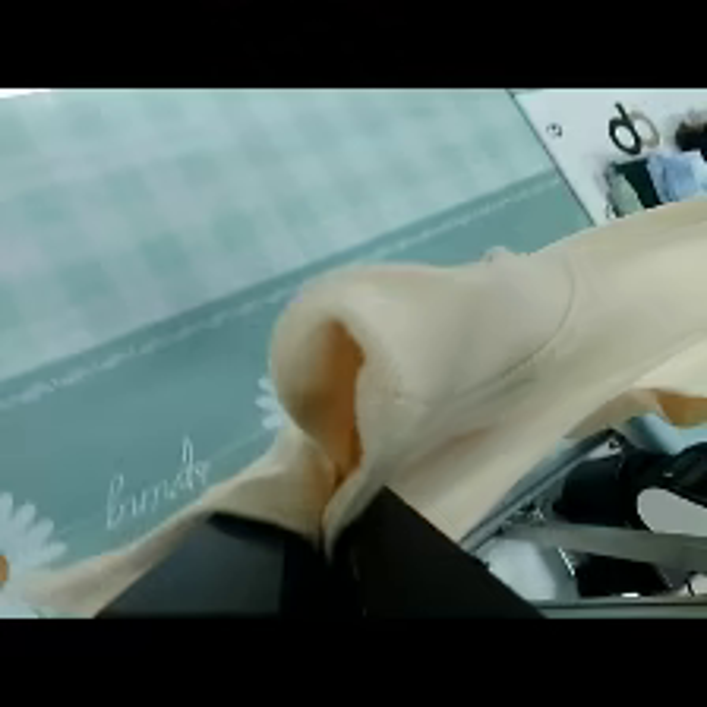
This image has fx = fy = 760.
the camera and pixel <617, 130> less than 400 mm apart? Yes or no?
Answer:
no
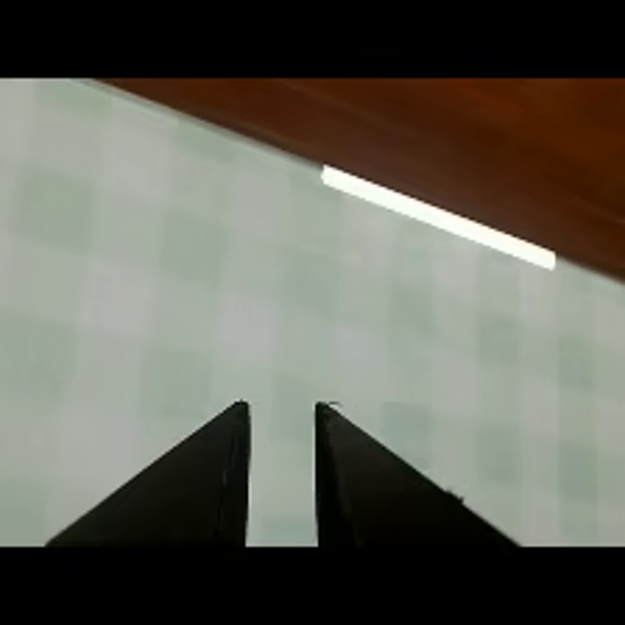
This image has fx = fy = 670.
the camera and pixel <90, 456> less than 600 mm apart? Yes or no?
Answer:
yes
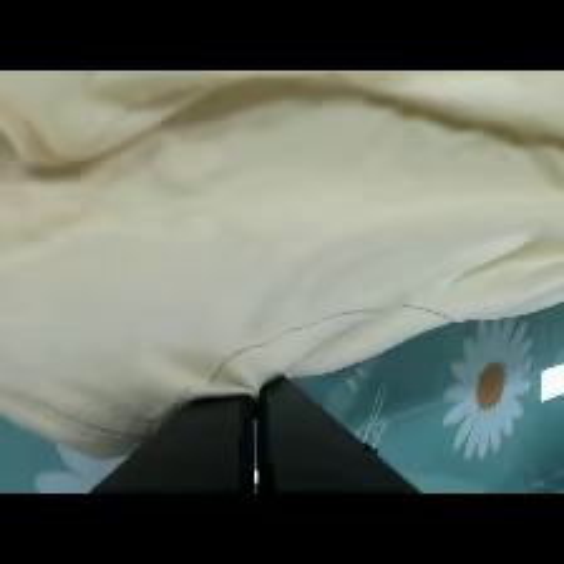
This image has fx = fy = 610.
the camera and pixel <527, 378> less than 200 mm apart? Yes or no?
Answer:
no
